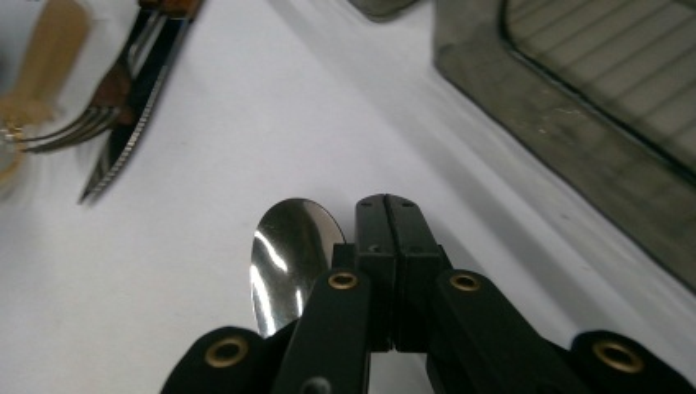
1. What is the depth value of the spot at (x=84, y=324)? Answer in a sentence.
Seen from the camera, the spot at (x=84, y=324) lies at a depth of 0.120 metres.
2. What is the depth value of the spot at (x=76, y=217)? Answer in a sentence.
Seen from the camera, the spot at (x=76, y=217) lies at a depth of 0.142 metres.
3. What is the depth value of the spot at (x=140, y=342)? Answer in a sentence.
Seen from the camera, the spot at (x=140, y=342) lies at a depth of 0.114 metres.
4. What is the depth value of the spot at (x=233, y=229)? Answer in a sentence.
Seen from the camera, the spot at (x=233, y=229) lies at a depth of 0.127 metres.
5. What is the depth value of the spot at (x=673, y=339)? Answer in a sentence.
Seen from the camera, the spot at (x=673, y=339) lies at a depth of 0.090 metres.
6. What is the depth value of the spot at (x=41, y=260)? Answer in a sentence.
Seen from the camera, the spot at (x=41, y=260) lies at a depth of 0.135 metres.
